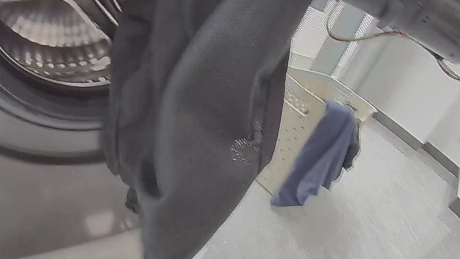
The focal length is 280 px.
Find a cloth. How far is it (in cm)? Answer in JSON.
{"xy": [325, 153], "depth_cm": 71.6}
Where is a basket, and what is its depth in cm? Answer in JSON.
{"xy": [297, 125], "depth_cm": 76.4}
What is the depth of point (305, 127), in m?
0.744
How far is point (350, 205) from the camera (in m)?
1.039
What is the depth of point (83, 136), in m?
0.347
